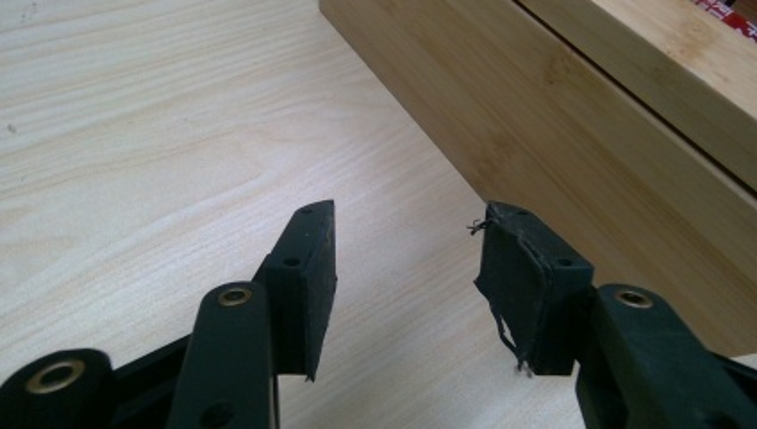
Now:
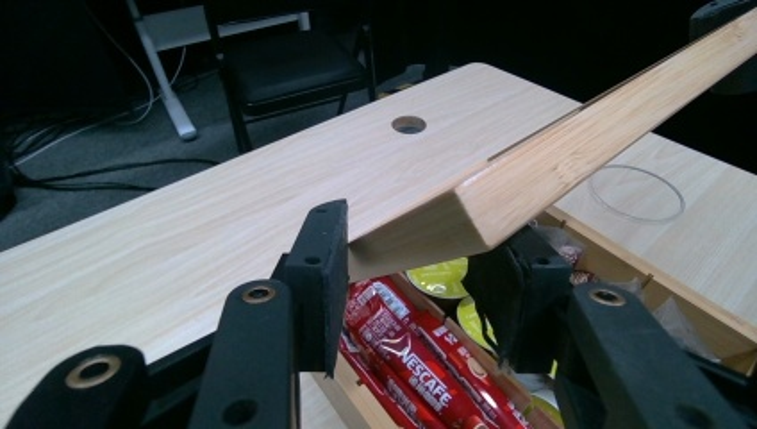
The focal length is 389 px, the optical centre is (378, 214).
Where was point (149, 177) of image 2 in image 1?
out of view
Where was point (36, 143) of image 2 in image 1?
out of view
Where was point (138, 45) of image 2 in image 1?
out of view
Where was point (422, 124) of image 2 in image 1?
out of view
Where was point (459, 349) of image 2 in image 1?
out of view
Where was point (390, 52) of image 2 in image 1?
out of view
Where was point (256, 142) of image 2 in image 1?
out of view
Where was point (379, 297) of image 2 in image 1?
out of view
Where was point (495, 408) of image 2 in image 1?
out of view
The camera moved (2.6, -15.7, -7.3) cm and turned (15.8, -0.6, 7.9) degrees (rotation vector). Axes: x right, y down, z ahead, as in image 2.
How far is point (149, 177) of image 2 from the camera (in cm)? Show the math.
Same point in image 1: out of view, so can't triangulate
Estimated depth ≈ 147.3 cm
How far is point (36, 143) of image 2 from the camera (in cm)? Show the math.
Same point in image 1: out of view, so can't triangulate
Estimated depth ≈ 162.0 cm
